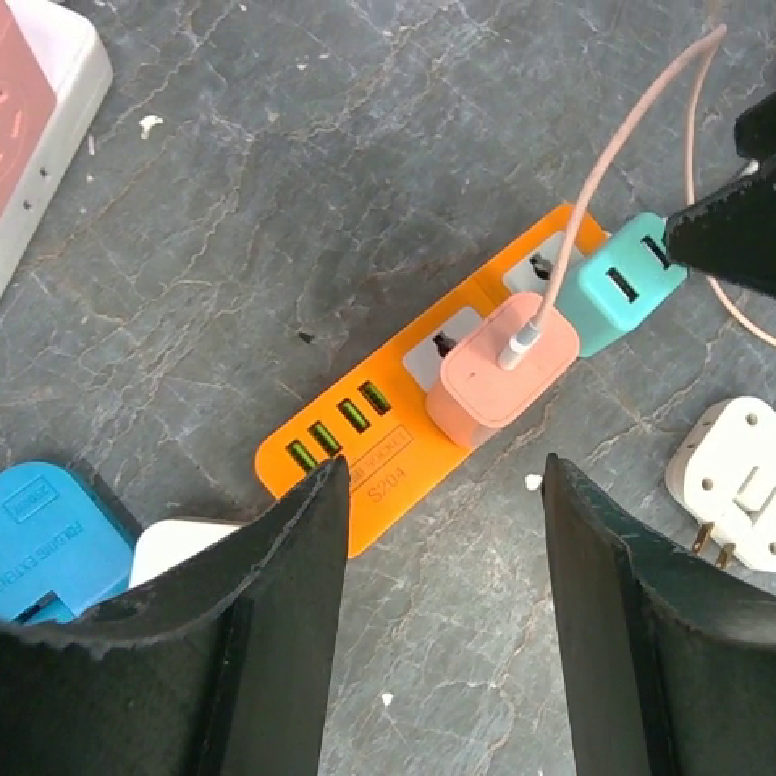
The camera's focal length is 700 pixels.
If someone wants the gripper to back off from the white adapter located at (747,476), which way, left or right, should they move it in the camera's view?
left
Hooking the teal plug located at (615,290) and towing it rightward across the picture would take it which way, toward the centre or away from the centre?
away from the centre
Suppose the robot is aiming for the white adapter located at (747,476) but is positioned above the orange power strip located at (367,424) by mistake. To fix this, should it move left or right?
right
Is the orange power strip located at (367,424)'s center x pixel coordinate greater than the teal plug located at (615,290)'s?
no
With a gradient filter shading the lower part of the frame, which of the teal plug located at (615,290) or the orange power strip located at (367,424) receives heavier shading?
the orange power strip
